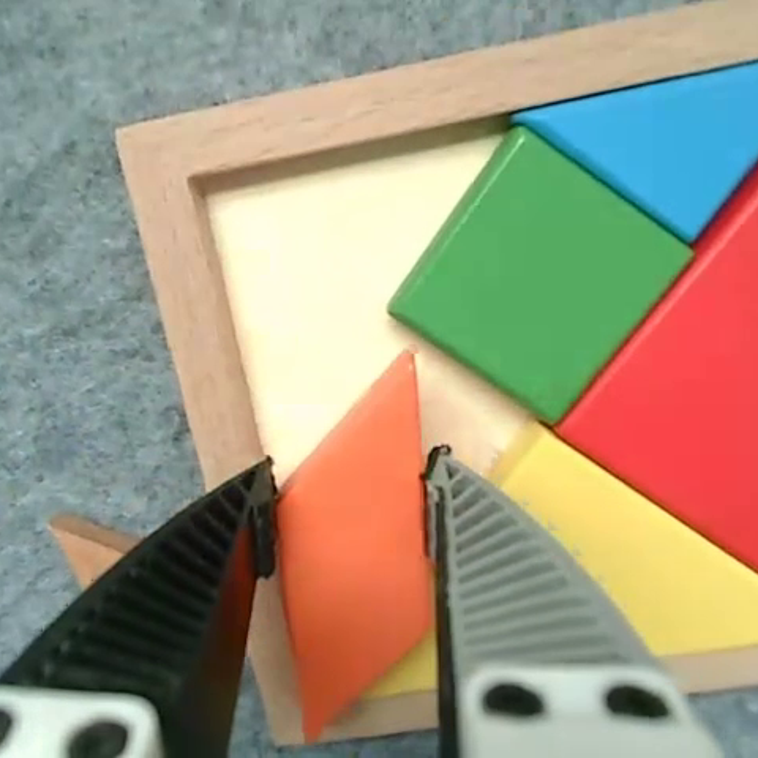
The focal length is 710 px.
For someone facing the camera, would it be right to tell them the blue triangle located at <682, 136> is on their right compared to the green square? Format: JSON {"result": "no"}
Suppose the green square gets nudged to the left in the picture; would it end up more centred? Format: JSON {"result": "yes"}
